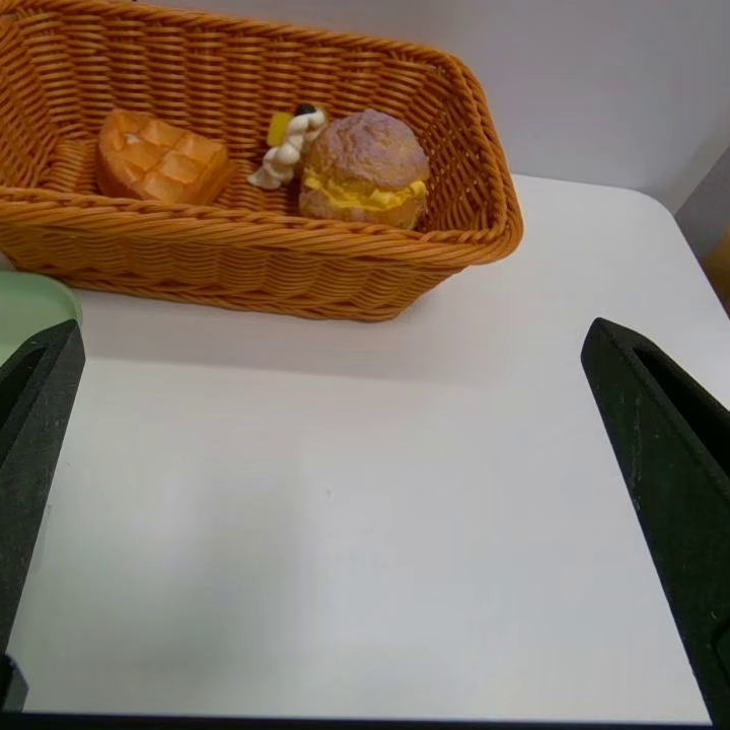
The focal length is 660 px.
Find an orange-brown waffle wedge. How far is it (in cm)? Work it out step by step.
Pixel: (162, 165)
Opposite edges: (97, 150), (230, 164)
Size in the image = sqrt((230 - 97)^2 + (164 - 150)^2) = 134 px
Actual size: about 7.6 cm
Depth = focal length * actual size / size in the image = 660 * 7.6 / 134 = 37.4 cm
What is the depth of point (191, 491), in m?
0.304
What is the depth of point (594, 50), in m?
0.432
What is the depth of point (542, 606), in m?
0.290
